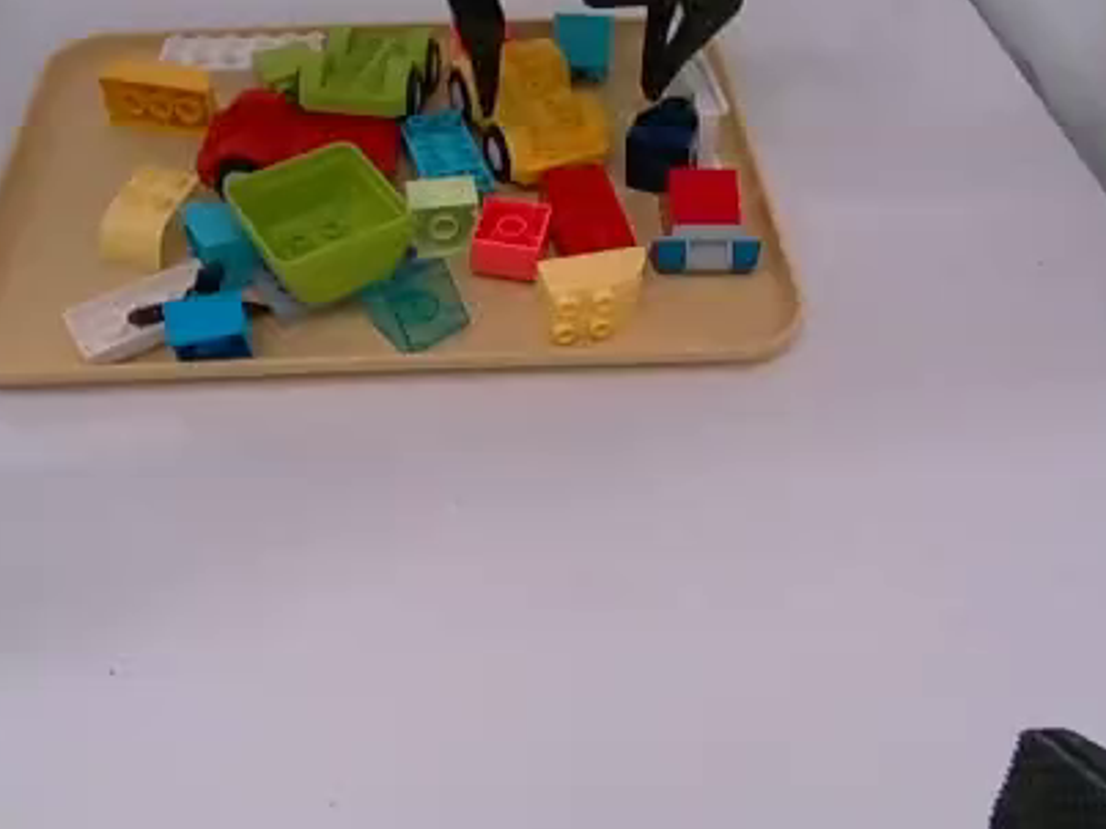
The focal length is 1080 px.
If a gripper meant to grasp the rightmost of the green vehicle at (369, 72) or the yellow block at (588, 292) in the image slipped onto the other one, which did it end up grasping?

the green vehicle

Is the green box at (322, 212) closest to the left or right edge of the photo?

left

Compared with the green vehicle at (369, 72), does the yellow block at (588, 292) have more room between it and the photo's top edge?

yes

If the image were mirrored left-to-right, which side would the yellow block at (588, 292) be on relative to the green vehicle at (369, 72), right or left?

left

